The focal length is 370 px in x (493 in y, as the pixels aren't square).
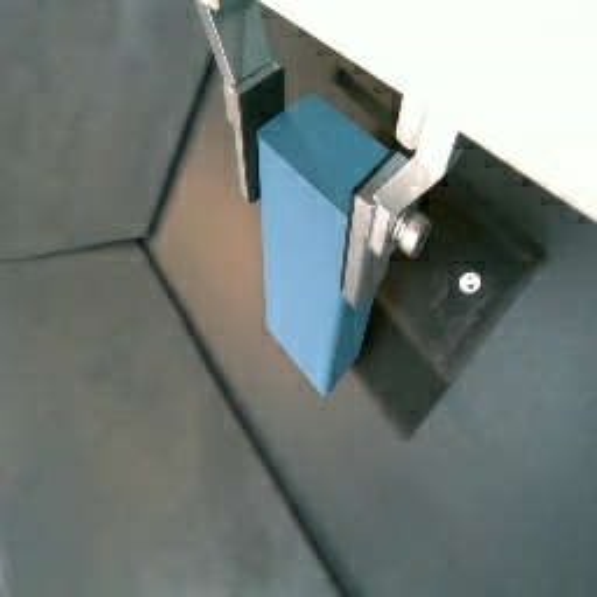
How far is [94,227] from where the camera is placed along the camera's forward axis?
394 millimetres

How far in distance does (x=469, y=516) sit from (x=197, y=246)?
0.931 ft

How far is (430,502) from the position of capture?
244mm

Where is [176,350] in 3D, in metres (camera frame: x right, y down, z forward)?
(-0.113, 0.039, 0.356)

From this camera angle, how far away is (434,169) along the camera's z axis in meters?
0.099

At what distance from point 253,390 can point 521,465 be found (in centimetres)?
20.6

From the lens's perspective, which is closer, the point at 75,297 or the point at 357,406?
the point at 357,406

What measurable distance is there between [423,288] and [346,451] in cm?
11.1

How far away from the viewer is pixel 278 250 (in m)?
0.168

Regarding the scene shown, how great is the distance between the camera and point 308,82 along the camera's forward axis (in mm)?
282

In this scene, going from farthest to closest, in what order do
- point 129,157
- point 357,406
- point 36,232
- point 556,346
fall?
point 36,232 → point 129,157 → point 357,406 → point 556,346

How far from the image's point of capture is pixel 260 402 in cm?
32.3

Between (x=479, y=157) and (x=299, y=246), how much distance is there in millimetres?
137

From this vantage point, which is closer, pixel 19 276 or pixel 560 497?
pixel 560 497

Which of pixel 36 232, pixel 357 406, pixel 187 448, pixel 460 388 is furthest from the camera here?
pixel 36 232

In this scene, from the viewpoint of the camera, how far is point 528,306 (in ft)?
0.684

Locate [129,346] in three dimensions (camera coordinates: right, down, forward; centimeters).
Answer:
(-16.1, 3.6, 35.9)

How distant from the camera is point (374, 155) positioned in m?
0.136

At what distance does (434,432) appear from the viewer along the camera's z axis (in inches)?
9.46

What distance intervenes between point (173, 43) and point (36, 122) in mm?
150

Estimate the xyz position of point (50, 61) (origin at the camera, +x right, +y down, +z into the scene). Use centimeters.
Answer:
(-22.0, -16.2, 32.8)

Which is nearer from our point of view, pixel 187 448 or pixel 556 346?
pixel 556 346

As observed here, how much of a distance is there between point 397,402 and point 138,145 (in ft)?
0.992
